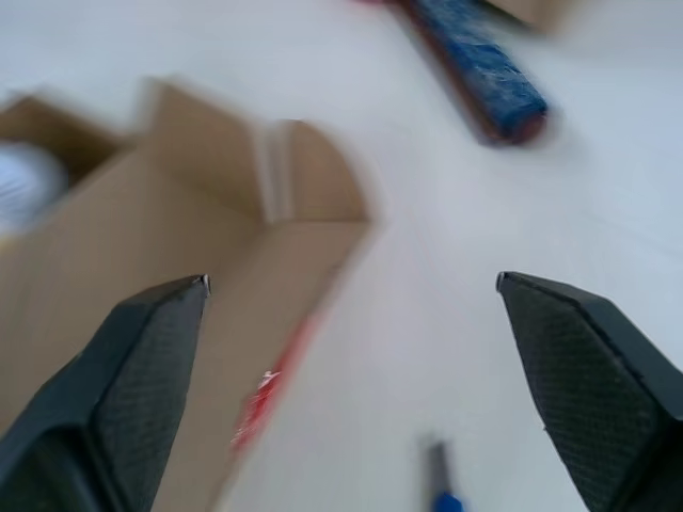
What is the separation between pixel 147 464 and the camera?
6.7 cm

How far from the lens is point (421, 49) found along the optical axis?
40.6 cm

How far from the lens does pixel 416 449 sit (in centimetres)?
19.2

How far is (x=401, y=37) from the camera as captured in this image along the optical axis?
0.42 m

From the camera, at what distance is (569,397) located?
0.241 ft

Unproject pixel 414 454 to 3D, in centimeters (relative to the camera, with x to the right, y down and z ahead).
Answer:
(3.6, 9.3, 19.1)

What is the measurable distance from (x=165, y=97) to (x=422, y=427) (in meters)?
0.21

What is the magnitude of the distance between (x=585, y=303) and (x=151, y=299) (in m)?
0.08

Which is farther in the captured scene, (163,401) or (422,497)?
(422,497)

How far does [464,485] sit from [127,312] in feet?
0.55

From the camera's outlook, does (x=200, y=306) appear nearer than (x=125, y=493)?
No

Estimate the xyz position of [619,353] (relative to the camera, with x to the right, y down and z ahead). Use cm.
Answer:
(4.3, 1.5, 6.3)

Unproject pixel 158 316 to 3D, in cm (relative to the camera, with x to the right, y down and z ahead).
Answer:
(-3.1, 1.1, 7.3)

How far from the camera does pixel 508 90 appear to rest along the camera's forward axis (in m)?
0.32

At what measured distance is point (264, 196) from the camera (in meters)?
0.23

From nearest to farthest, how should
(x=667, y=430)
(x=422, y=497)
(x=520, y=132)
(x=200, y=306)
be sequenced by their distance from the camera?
(x=667, y=430)
(x=200, y=306)
(x=422, y=497)
(x=520, y=132)

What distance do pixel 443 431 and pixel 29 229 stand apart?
8.57 inches

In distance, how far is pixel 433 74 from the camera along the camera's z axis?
383 millimetres

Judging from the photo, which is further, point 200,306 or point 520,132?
point 520,132

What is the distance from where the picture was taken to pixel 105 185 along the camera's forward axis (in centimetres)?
21.4

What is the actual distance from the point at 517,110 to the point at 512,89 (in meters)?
0.02

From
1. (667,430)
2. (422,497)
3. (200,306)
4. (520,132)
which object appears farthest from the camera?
(520,132)
